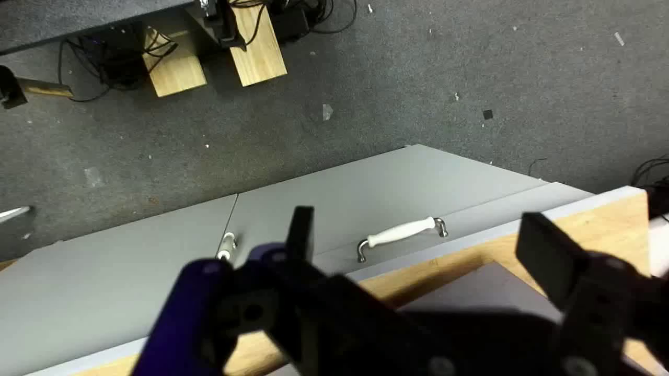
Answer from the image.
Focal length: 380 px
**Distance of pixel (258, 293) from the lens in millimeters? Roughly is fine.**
112 millimetres

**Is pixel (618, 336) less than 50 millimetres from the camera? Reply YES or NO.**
NO

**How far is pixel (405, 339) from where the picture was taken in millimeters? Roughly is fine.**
77 millimetres

